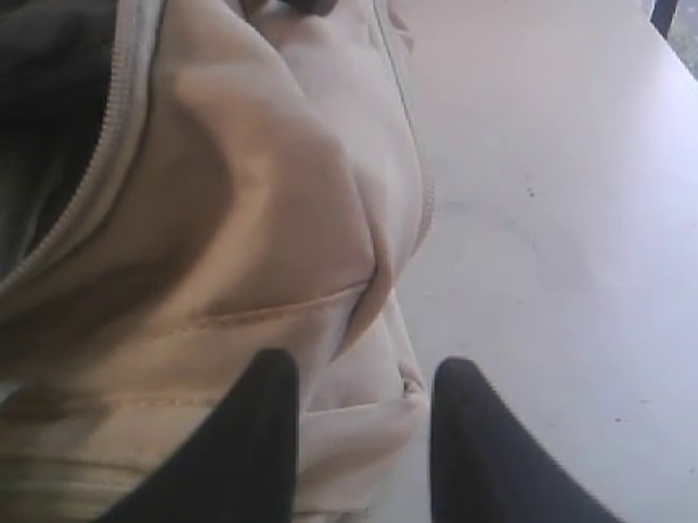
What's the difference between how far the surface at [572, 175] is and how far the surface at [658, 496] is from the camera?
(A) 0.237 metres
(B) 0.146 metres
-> B
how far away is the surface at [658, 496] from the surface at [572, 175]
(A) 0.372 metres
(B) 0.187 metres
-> B
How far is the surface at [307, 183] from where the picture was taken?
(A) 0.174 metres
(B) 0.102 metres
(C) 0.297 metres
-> A
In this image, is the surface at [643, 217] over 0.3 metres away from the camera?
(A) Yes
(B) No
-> A
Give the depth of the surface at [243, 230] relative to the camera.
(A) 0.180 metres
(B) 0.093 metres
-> A
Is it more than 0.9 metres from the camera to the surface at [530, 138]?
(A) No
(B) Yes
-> A
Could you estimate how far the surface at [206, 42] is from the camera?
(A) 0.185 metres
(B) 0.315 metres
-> A
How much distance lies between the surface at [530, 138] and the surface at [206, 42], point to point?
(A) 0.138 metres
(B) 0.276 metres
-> B
